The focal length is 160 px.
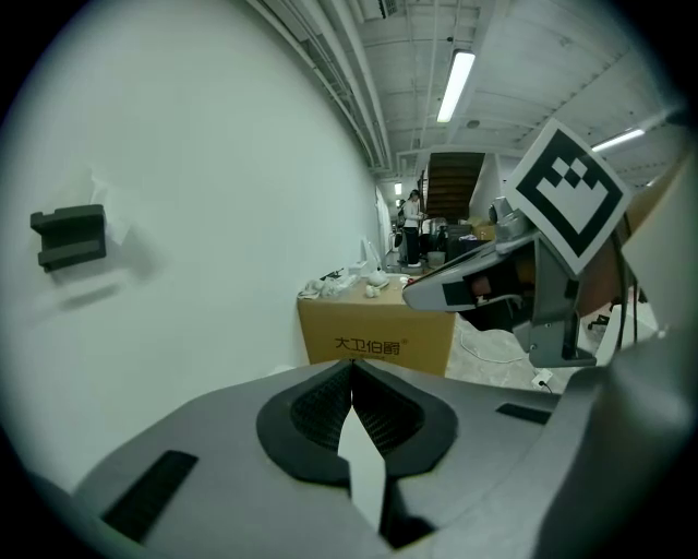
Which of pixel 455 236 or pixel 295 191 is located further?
pixel 455 236

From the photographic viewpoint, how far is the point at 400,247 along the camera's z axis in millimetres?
3437

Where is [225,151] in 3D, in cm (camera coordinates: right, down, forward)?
(-46.7, -47.7, 43.6)

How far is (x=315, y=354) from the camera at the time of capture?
0.942 m

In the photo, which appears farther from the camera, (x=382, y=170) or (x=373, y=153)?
(x=382, y=170)

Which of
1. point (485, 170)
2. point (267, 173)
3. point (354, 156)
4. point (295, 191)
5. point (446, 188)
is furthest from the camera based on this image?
point (446, 188)

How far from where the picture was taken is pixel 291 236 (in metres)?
0.859

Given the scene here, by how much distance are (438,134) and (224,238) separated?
11.847 ft

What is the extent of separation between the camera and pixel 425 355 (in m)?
0.738

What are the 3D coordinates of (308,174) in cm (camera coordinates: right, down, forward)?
(-28.7, -71.4, 100.1)

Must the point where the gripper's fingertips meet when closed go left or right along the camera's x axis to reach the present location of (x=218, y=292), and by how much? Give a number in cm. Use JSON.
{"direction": "left", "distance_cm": 44.9}

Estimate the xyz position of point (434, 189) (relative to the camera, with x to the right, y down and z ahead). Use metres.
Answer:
(2.124, -2.245, 3.600)

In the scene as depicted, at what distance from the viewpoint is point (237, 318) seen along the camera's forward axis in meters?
0.533

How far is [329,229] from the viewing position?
4.392ft

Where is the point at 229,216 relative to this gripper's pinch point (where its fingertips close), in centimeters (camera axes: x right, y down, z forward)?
(-44.6, -27.9, 39.3)

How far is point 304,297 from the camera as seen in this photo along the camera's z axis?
0.917 metres

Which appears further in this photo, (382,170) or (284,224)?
(382,170)

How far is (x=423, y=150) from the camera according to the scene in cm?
261.5

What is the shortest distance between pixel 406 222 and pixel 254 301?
3238 mm

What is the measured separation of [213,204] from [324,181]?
1.002 metres

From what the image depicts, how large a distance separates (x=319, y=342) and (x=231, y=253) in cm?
65.2

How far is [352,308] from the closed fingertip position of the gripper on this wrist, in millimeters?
693

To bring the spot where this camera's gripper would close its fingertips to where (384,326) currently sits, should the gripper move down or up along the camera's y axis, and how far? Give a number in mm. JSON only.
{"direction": "down", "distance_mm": 178}

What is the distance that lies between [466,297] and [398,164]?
13.971 ft

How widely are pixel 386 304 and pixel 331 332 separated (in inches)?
13.65

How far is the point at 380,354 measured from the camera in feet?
2.622

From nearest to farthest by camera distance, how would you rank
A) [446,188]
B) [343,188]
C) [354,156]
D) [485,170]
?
1. [343,188]
2. [354,156]
3. [485,170]
4. [446,188]
